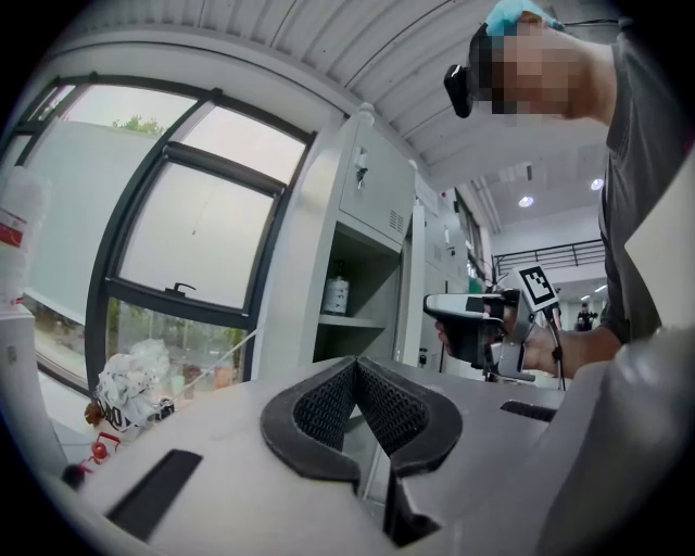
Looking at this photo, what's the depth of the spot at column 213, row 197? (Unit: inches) Its depth is about 28.9 in.
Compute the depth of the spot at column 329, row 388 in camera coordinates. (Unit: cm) Depth: 7.8 cm.
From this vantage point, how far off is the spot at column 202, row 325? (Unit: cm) I'd estimate 66.9 cm.
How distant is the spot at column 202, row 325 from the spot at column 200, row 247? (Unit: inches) Roughly 16.3 in.
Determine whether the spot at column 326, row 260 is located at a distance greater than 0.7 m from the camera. no
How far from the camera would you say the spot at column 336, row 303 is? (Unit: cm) Looks like 46.1 cm.
